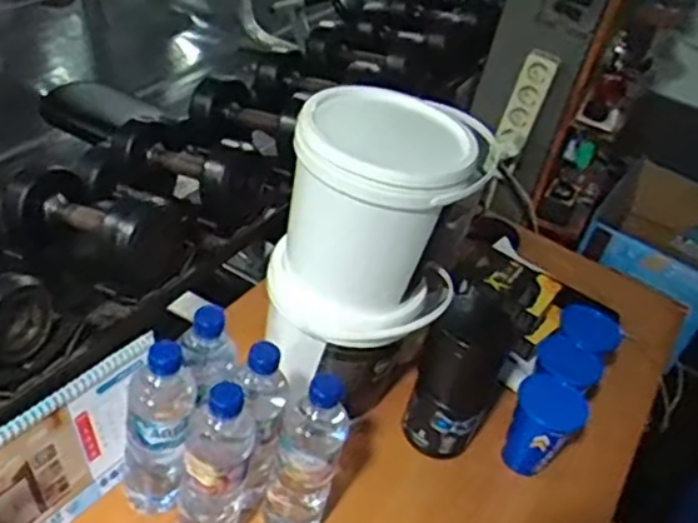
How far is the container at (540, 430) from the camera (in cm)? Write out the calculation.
Edge pixels: (566, 383), (516, 473)
Actual size ≈ 13.5 cm
Apparent size = sqrt((566 - 516)^2 + (473 - 383)^2) = 103 px
Focal length ≈ 740 px
Depth = focal length * actual size / apparent size = 740 * 13.5 / 103 = 97.0 cm
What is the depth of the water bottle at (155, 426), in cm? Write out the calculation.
Edge pixels: (174, 341), (140, 511)
Actual size ≈ 17.9 cm
Apparent size = sqrt((174 - 140)^2 + (511 - 341)^2) = 173 px
Depth = focal length * actual size / apparent size = 740 * 17.9 / 173 = 76.6 cm
